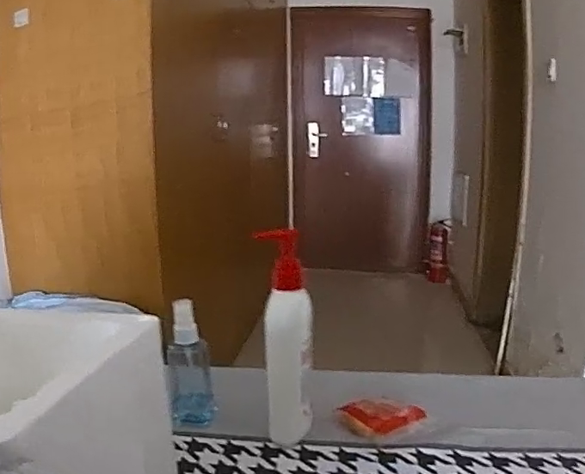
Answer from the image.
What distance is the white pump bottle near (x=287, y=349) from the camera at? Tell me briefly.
0.446 m.
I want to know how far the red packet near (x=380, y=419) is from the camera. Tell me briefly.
Approximately 0.467 m.
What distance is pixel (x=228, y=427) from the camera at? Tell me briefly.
It's about 0.498 m away.
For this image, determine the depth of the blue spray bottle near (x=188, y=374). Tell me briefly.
Roughly 0.497 m from the viewpoint.
